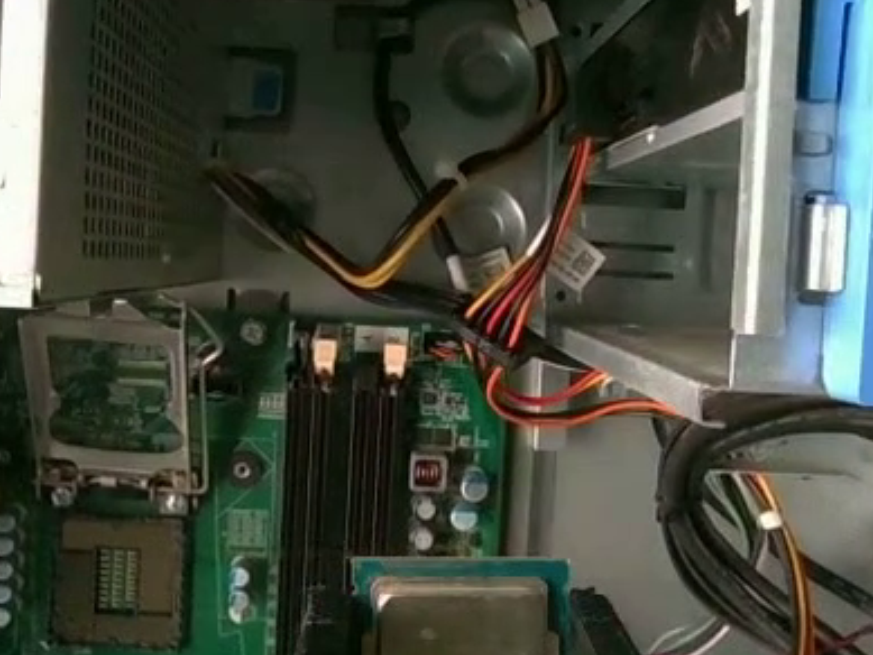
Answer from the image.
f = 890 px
estimated depth of the open metal socket near column 122, row 575: 276mm.
the open metal socket near column 122, row 575 width estimate: 42mm.
